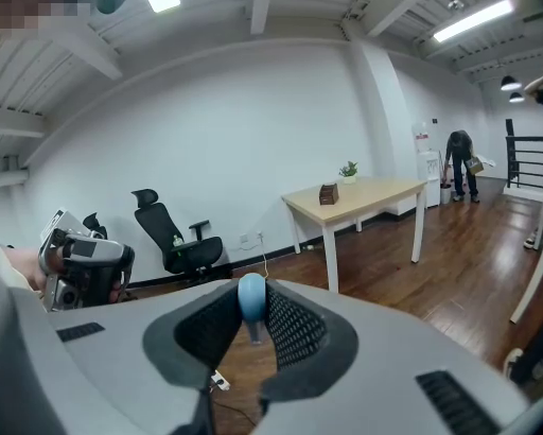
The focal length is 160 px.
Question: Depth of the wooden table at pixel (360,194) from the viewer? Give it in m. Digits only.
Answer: 1.11

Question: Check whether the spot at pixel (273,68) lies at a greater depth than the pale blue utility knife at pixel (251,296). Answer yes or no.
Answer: yes

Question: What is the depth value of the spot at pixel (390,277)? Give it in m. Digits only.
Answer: 1.19

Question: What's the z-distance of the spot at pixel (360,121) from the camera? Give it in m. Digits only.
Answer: 1.74

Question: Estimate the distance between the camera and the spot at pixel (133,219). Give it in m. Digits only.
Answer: 1.52

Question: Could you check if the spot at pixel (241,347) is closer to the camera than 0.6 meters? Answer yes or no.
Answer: no

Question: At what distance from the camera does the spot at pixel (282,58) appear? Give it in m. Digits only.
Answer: 1.37

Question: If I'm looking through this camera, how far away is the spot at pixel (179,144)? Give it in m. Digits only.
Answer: 1.43

